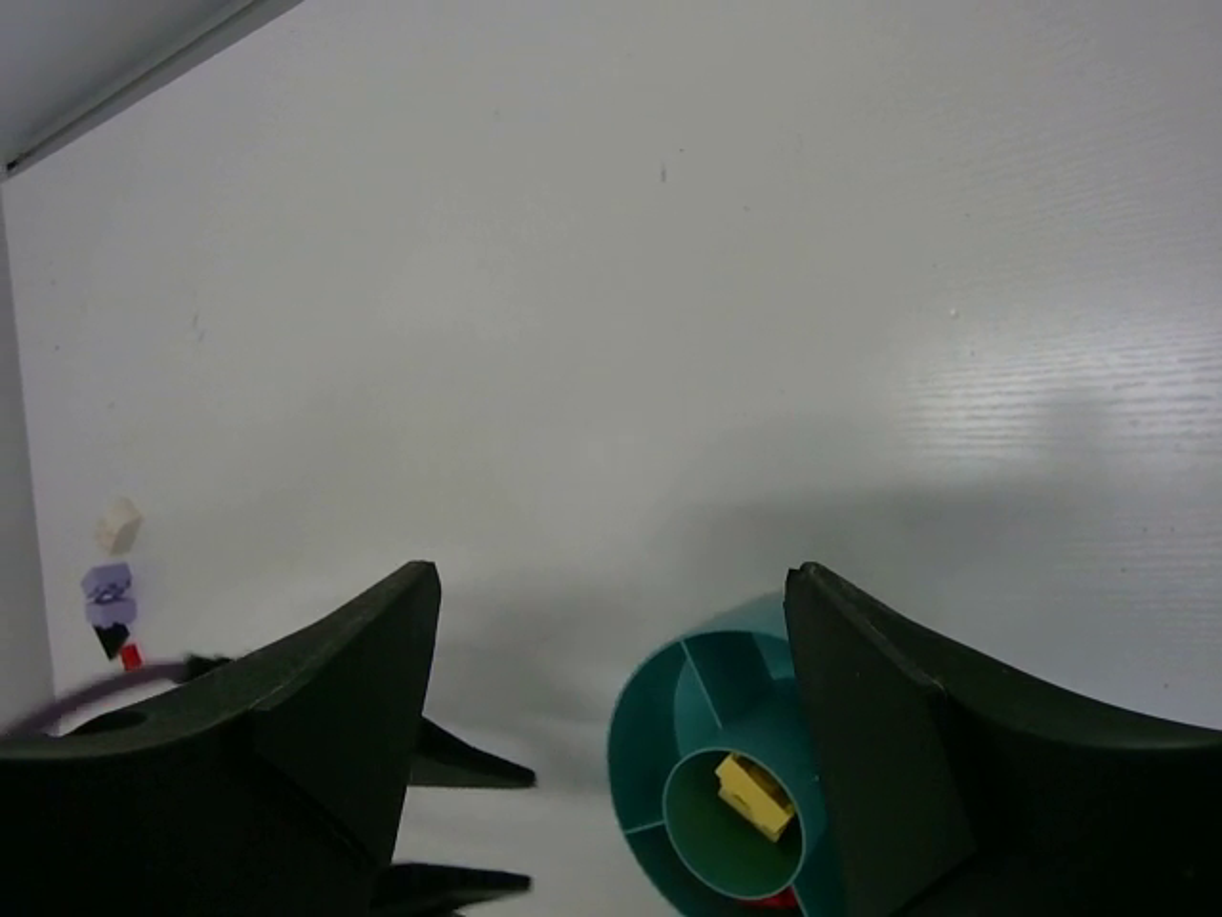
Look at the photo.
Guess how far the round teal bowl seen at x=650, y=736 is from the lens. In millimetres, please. 393
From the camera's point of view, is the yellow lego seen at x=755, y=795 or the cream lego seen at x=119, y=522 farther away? cream lego
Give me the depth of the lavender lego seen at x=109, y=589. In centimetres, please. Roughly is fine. 74
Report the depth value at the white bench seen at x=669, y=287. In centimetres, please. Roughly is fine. 43
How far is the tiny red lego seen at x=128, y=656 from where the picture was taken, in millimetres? 758
